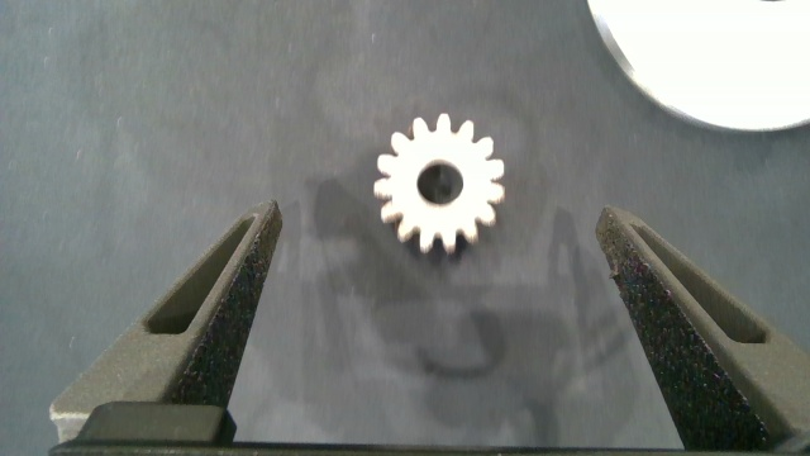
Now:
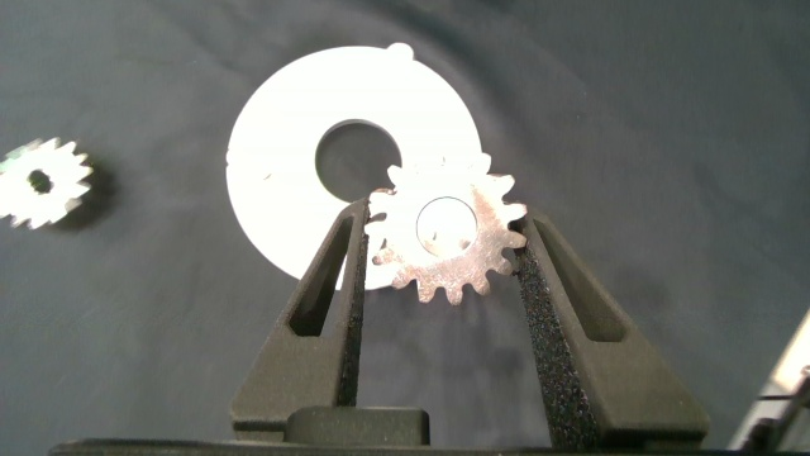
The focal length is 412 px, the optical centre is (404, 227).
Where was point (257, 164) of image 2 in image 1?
out of view
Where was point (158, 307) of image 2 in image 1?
[430, 50]
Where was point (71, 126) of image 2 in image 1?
out of view
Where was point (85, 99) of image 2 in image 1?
out of view
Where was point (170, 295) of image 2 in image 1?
[449, 40]
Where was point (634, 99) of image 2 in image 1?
out of view
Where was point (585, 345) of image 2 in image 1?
on the gripper
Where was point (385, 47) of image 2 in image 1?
out of view
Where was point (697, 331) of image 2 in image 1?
out of view
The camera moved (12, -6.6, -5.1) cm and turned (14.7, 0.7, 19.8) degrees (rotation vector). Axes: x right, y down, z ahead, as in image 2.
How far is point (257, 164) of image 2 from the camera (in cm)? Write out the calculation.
Match in image 1: out of view, so can't triangulate
Depth ≈ 21.9 cm
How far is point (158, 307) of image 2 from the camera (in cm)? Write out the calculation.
Match in image 1: (430, 50)
Lens distortion: small
Corrected for the turn = (430, 50) rotated by (-14.7, -0.7, -19.8) degrees = (384, 166)
Disparity in x = 384 - 158 = 226 px
Pixels from centre = 384 - 404 = -20 px
Depth = (focal length × move right - pixels from centre × move ahead) / disparity = (412 × 12 - (-20) × (-5.1)) / 226 = (4944 - 102) / 226 = 4842 / 226 = 21.4 cm
